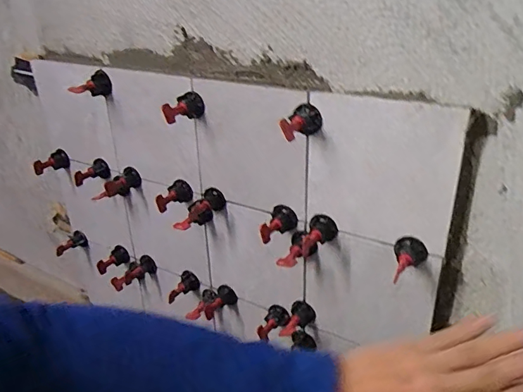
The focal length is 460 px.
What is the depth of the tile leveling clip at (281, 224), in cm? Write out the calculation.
Edge pixels: (259, 232), (295, 213)
Physical size: about 4.6 cm
Size in the image = sqrt((295 - 259)^2 + (232 - 213)^2) = 41 px
Distance from the camera = focal length * physical size / size in the image = 460 * 4.6 / 41 = 51.6 cm
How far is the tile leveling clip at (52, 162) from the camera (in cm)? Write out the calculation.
Edge pixels: (32, 165), (69, 157)
Physical size: about 5.6 cm
Size in the image = sqrt((69 - 32)^2 + (165 - 157)^2) = 38 px
Distance from the camera = focal length * physical size / size in the image = 460 * 5.6 / 38 = 67.8 cm
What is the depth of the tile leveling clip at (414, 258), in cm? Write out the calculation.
Edge pixels: (397, 239), (397, 281)
Physical size: about 4.0 cm
Size in the image = 281 - 239 = 42 px
Distance from the camera = focal length * physical size / size in the image = 460 * 4.0 / 42 = 43.8 cm
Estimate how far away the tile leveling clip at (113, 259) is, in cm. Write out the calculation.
Edge pixels: (96, 267), (128, 252)
Physical size: about 5.6 cm
Size in the image = sqrt((128 - 96)^2 + (267 - 252)^2) = 35 px
Distance from the camera = focal length * physical size / size in the image = 460 * 5.6 / 35 = 73.6 cm
